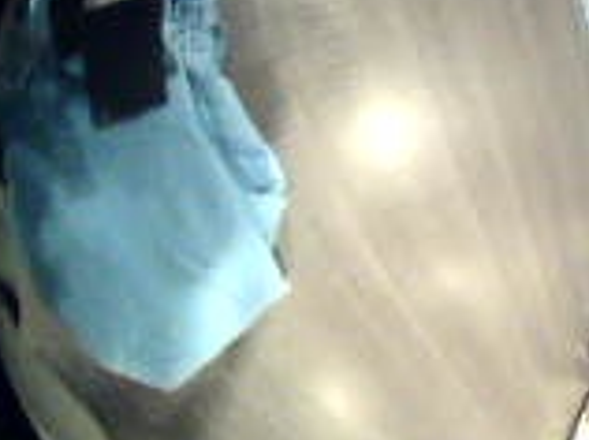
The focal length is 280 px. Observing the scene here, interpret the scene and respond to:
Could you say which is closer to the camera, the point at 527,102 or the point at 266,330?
the point at 266,330

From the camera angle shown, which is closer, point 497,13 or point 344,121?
point 344,121

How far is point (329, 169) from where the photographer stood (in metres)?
0.22

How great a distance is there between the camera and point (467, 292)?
26.5cm

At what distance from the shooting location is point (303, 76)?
210 mm

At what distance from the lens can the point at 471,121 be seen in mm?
248

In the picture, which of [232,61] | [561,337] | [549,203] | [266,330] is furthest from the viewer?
[561,337]

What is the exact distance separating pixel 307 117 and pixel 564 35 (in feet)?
1.78

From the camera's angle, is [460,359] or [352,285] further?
[460,359]

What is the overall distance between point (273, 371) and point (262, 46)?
23.5 cm

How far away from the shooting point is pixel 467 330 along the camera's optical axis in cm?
26.9

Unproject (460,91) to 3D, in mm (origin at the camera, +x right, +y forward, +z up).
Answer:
(160, 242, 139)

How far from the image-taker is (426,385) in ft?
0.85

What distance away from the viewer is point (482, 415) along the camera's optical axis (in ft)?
0.95

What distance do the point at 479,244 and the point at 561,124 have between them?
294 millimetres

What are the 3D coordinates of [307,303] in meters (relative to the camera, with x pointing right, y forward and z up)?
(0.007, 0.227, -0.063)

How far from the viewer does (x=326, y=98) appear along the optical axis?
0.21 metres

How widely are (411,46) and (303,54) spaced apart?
4.25 inches

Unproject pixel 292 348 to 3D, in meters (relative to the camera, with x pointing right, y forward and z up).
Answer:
(-0.009, 0.226, -0.097)

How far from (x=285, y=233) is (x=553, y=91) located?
458 mm

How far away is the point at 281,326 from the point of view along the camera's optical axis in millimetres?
223

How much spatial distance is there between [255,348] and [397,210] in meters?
0.16

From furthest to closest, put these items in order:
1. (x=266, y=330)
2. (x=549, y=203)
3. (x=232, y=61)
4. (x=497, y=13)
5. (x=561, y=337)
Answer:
(x=561, y=337), (x=549, y=203), (x=497, y=13), (x=266, y=330), (x=232, y=61)
